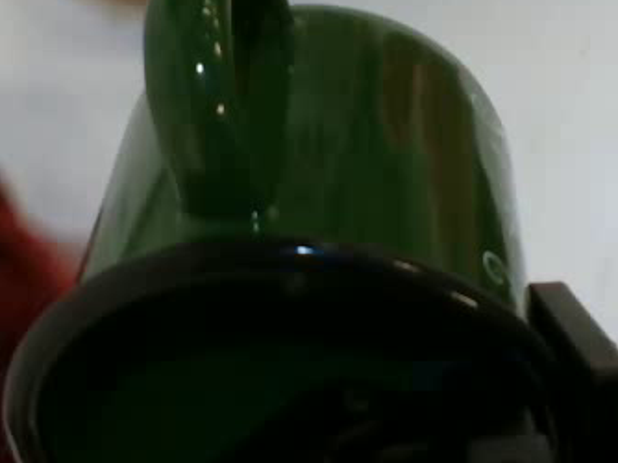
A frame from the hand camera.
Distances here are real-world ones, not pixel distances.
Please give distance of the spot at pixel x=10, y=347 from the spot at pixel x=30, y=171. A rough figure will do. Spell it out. seven centimetres
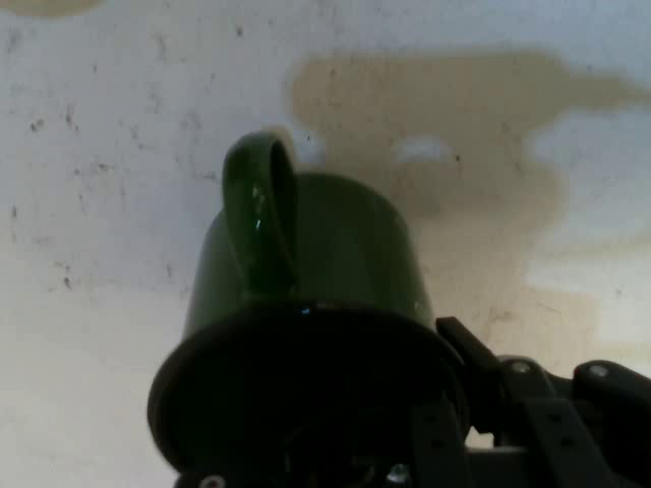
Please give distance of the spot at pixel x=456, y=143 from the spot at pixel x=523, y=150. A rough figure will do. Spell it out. two centimetres
